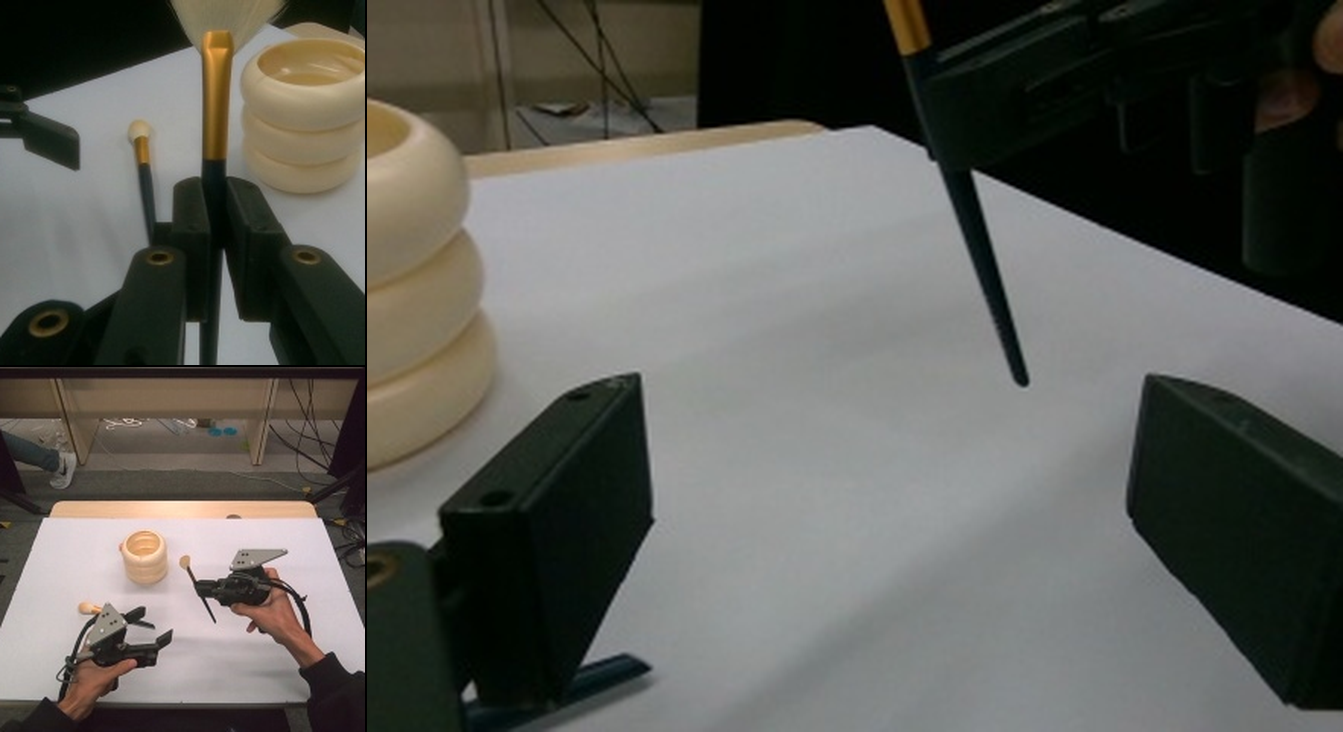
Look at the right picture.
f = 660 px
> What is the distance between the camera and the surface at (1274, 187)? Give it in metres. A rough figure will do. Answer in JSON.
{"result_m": 0.21}
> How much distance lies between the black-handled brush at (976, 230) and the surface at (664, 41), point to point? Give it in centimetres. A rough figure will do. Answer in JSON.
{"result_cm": 172}
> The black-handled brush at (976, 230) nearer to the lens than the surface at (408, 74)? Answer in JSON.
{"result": true}
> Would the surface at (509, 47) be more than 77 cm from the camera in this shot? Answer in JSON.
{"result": true}
